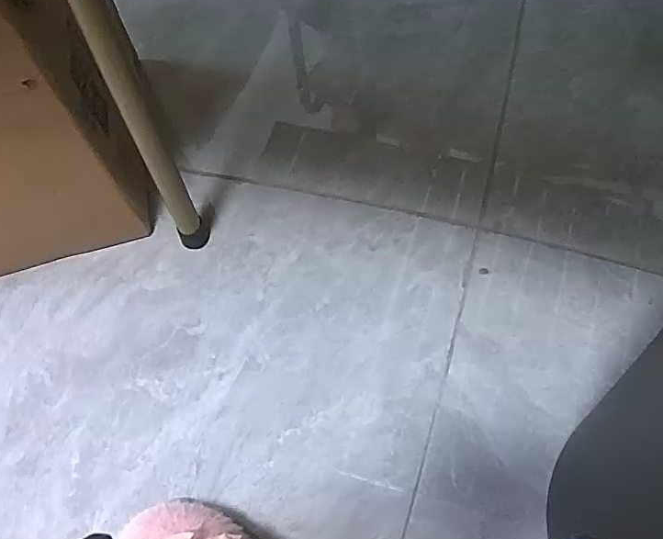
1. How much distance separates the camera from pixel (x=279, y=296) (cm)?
52.9 cm or so.
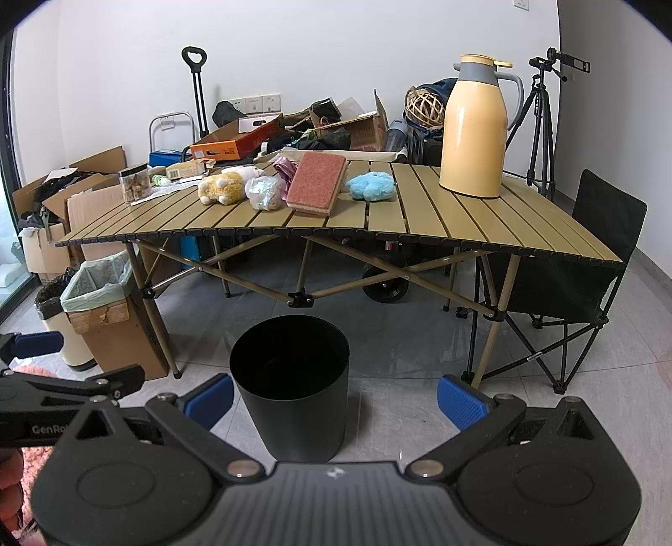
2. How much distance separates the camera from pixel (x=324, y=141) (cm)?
88.2 cm or so.
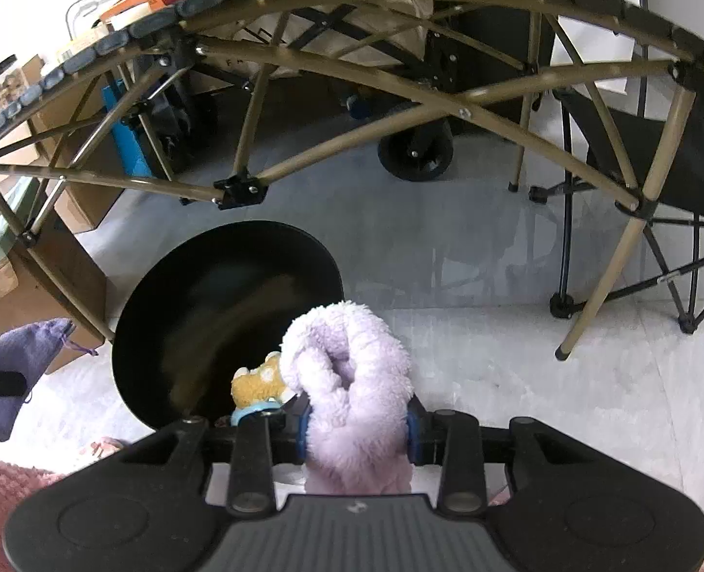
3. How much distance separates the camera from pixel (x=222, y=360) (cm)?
44.4 cm or so.
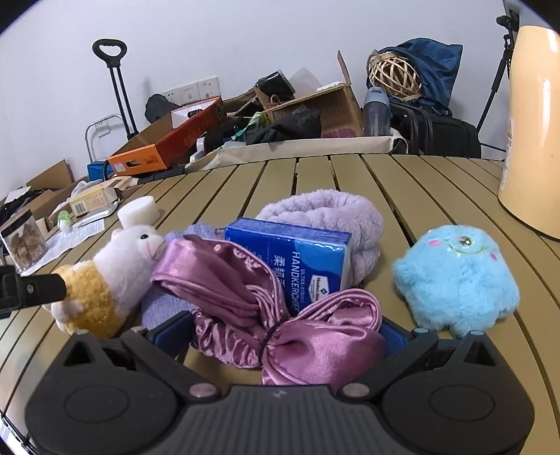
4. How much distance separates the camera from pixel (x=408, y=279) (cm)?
14.7 cm or so.
